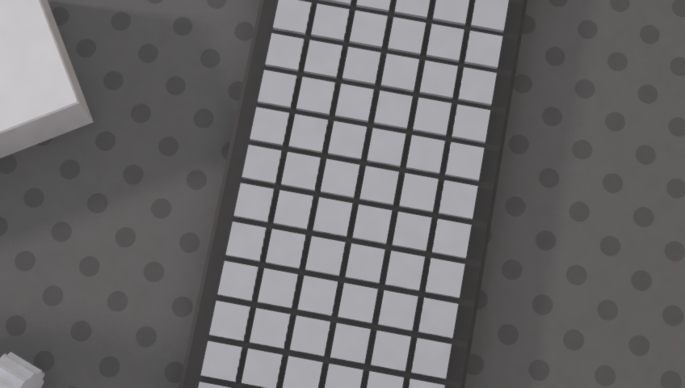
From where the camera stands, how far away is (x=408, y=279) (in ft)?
1.880

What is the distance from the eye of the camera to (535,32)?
61.6 centimetres

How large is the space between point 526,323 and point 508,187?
0.067 metres

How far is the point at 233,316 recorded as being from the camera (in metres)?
0.569

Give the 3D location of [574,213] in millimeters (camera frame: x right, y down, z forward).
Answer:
(113, 10, 597)

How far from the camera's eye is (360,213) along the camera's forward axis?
1.902ft

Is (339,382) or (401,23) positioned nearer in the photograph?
(339,382)

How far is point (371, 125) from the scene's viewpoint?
0.592 metres

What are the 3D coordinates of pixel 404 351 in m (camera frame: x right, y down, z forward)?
(0.029, 0.072, 0.566)

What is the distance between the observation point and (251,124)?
23.29 inches

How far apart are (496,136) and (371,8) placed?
8.8 centimetres

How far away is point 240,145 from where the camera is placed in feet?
1.934

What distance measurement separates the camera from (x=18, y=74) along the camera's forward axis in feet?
1.886

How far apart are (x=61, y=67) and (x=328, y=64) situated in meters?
0.126

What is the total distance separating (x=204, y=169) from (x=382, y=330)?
0.118 metres

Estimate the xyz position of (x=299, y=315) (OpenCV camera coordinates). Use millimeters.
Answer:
(-20, 57, 572)

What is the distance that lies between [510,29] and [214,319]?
20.1 cm

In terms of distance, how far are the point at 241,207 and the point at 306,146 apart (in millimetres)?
43

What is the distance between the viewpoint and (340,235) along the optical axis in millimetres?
579
